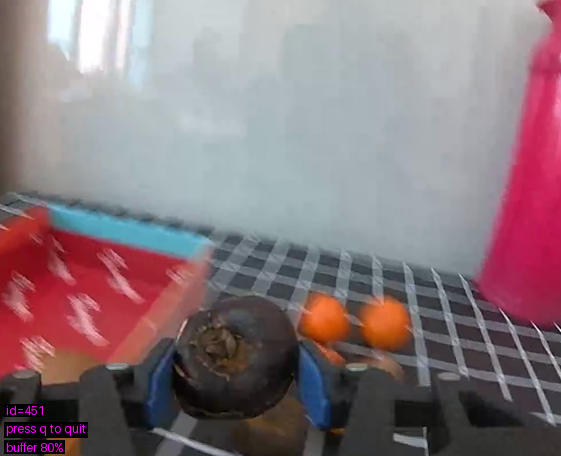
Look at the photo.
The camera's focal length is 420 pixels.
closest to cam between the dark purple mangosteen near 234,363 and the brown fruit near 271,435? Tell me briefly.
The dark purple mangosteen, by the look of it.

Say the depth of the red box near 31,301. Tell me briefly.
Maybe 12.3 in.

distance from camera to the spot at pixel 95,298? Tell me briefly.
The camera is 13.2 in from the spot at pixel 95,298.

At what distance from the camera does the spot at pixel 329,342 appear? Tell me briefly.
Looks like 12.8 in.

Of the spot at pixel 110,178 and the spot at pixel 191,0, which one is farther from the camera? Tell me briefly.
the spot at pixel 110,178

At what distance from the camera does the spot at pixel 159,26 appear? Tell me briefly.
It's 20.4 in away.

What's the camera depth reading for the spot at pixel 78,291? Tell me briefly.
Somewhere near 13.4 in.

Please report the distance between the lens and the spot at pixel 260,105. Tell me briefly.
Estimated at 20.9 in.

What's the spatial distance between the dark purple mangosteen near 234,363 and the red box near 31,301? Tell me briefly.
Around 11.0 in, point to point.

